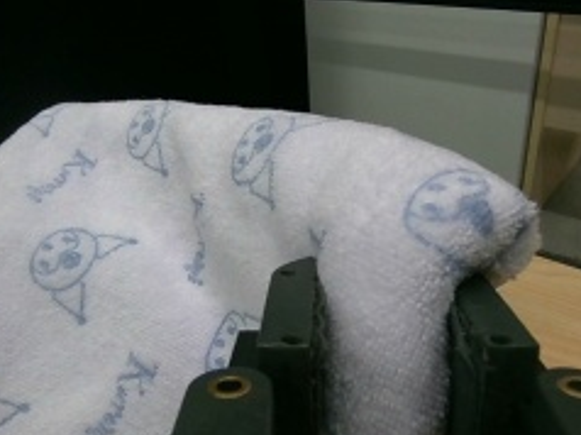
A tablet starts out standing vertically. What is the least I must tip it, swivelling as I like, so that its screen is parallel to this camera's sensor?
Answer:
30 deg
